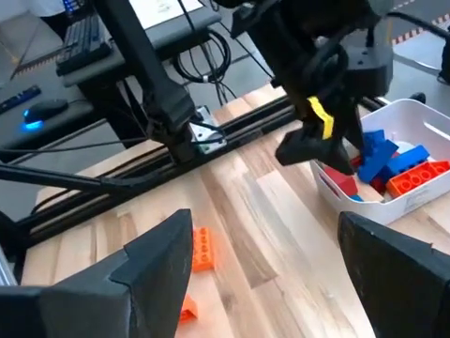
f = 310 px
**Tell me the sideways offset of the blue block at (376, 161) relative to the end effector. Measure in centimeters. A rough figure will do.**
18 centimeters to the right

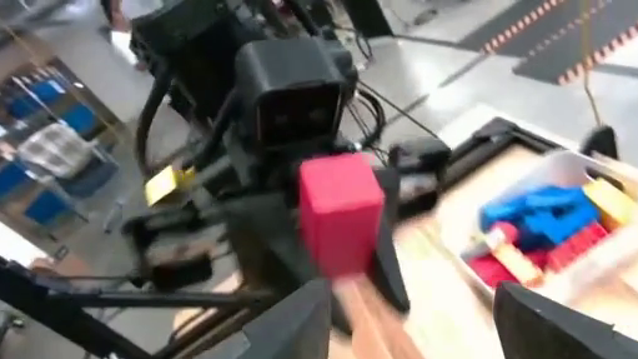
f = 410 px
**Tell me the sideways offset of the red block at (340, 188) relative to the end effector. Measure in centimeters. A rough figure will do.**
3 centimeters to the left

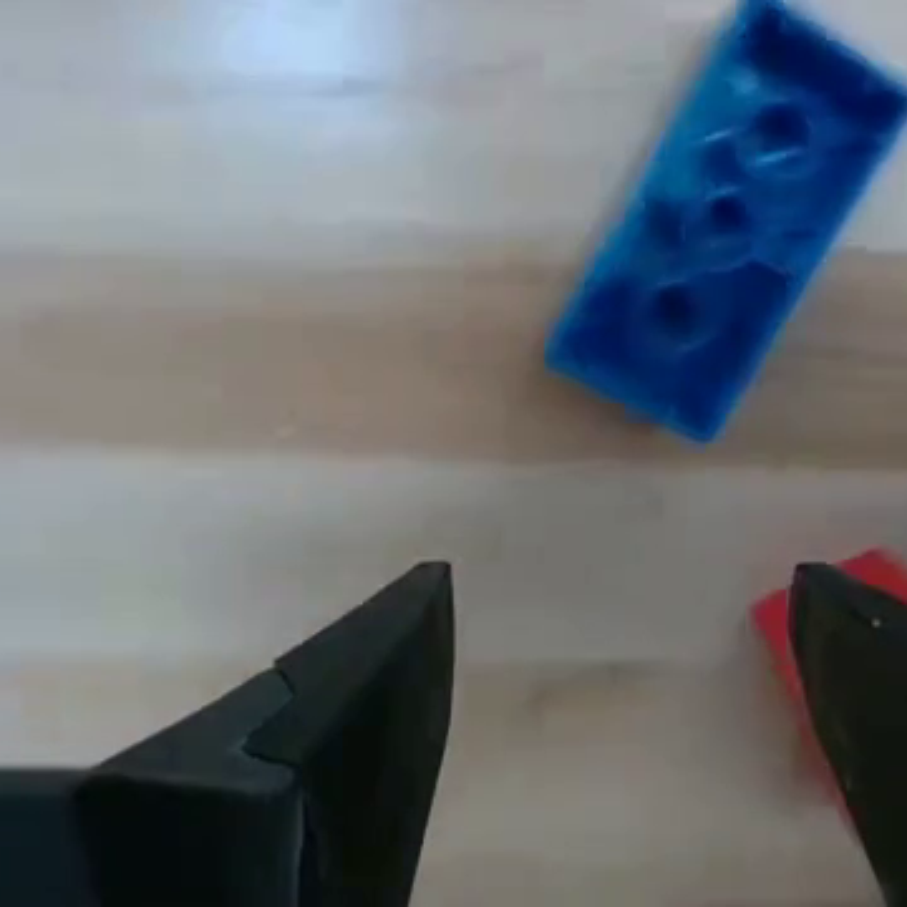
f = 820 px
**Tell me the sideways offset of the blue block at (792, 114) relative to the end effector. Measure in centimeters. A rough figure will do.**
3 centimeters to the right

